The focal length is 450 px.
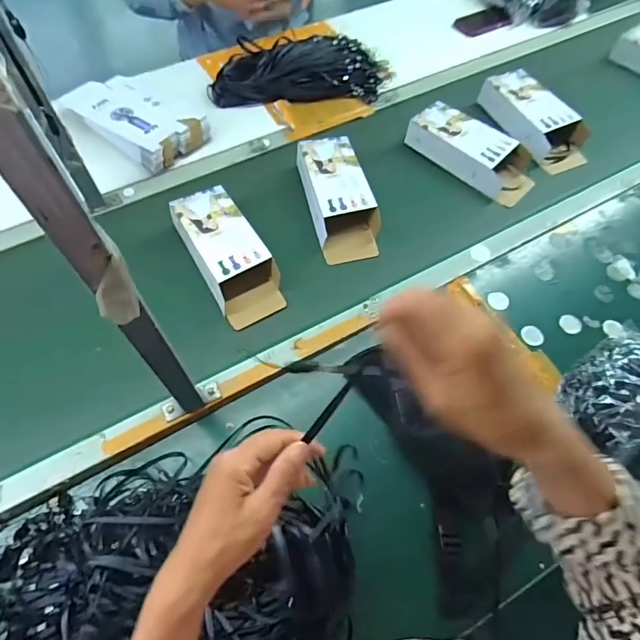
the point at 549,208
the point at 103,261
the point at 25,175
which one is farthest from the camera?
the point at 549,208

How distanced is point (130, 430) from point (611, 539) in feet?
1.866

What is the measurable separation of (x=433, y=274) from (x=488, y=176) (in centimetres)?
22.9

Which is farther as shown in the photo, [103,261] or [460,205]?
[460,205]

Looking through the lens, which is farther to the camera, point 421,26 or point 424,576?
point 421,26

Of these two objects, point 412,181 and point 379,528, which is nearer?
point 379,528

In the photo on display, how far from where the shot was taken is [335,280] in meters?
1.049

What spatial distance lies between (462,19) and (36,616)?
4.776 ft

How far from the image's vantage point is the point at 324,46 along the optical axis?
1.021m

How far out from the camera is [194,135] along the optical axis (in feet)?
2.927

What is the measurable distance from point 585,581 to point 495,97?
92.0 centimetres

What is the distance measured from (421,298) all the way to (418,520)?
16.95 inches

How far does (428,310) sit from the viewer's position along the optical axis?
0.257m

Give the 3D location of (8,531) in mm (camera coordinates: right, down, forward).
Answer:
(-405, 274, 587)

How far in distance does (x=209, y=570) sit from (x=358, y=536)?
0.322 meters

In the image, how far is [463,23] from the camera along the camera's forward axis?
115.4 cm

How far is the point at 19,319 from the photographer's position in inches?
33.03

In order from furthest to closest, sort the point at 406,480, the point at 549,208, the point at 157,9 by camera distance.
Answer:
1. the point at 157,9
2. the point at 549,208
3. the point at 406,480

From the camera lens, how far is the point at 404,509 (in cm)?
59.5

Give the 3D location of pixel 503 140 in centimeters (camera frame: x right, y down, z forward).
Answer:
(34.8, -34.0, 85.6)

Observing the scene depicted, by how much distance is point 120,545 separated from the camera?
53.0 cm

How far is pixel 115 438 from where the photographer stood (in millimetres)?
627

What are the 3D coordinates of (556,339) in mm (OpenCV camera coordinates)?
(377, 32, 720)
